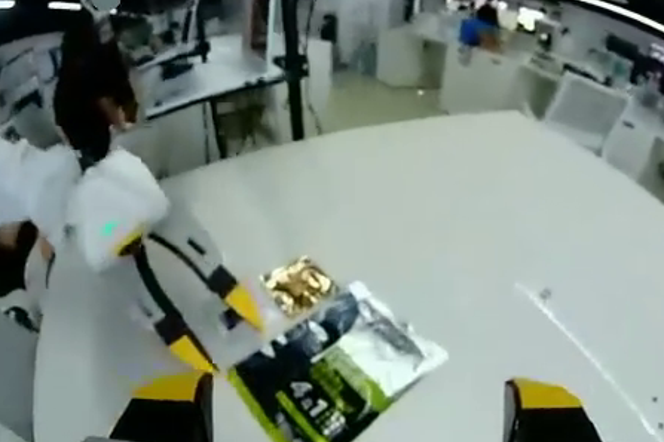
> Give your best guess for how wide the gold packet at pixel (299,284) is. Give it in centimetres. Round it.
6 centimetres
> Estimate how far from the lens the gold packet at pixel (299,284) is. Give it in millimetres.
321 millimetres
